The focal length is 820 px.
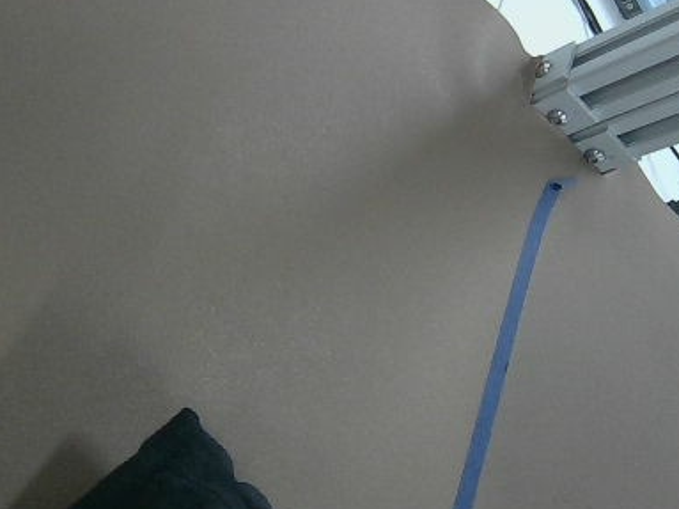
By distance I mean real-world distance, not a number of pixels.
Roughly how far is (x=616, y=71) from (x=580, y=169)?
6.7 cm

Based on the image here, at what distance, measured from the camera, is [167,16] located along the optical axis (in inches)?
11.67

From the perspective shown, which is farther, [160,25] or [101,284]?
[160,25]

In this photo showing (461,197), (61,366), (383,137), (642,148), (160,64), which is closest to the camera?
(61,366)

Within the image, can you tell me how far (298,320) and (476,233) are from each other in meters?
0.110

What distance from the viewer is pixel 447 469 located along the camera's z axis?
33.2 cm

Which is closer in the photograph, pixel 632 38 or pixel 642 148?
pixel 632 38

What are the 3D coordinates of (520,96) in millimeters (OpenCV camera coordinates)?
(92, -80, 414)

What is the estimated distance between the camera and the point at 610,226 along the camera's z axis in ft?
1.453

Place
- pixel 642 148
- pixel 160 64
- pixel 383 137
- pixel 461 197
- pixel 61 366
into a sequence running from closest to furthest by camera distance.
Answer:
pixel 61 366 → pixel 160 64 → pixel 383 137 → pixel 461 197 → pixel 642 148

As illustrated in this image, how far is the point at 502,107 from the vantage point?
0.405 meters

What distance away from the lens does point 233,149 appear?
301 millimetres

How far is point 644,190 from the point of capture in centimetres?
47.0

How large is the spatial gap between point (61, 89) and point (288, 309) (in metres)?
0.107

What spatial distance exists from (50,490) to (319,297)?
0.117 metres

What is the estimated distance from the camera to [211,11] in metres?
0.309

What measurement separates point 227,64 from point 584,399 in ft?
0.759

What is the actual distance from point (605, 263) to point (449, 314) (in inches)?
4.91

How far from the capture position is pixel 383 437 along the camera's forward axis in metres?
0.315

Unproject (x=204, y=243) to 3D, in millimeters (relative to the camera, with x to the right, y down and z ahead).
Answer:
(-46, -4, 285)

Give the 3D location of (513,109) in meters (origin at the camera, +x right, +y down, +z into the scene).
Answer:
(0.087, -0.073, 0.409)

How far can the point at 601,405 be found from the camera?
0.405m

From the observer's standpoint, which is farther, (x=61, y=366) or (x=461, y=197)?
(x=461, y=197)
